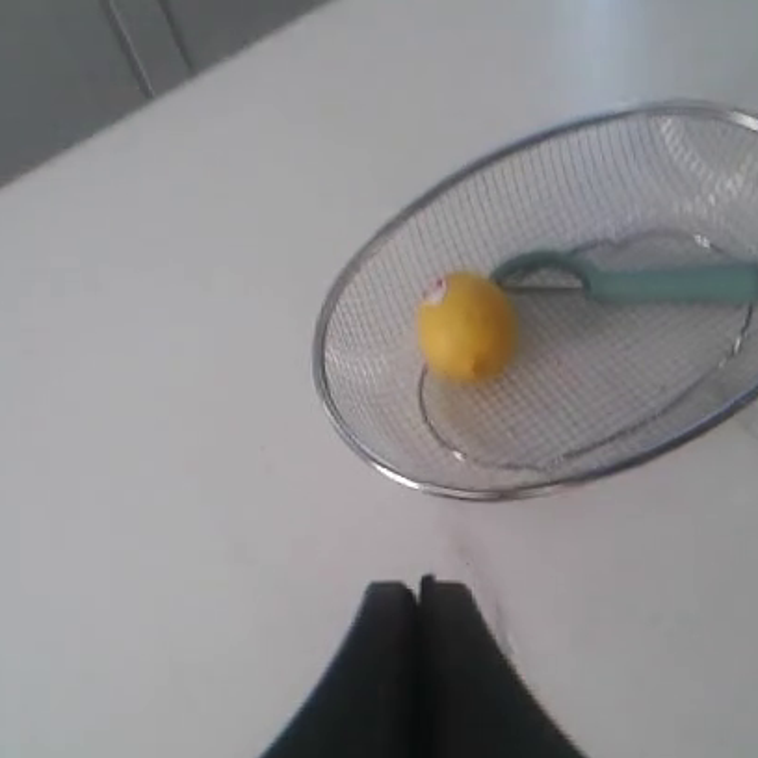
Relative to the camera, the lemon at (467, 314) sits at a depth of 48.4 cm.
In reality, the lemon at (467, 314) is 5.2 cm wide.
